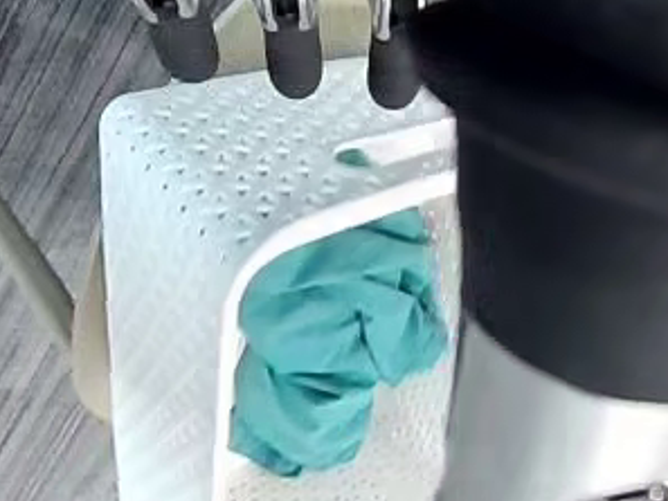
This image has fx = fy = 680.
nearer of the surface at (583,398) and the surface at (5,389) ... The surface at (583,398).
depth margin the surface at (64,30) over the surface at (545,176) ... 61 centimeters.
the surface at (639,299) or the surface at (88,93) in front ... The surface at (639,299).
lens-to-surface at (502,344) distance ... 8 centimeters.
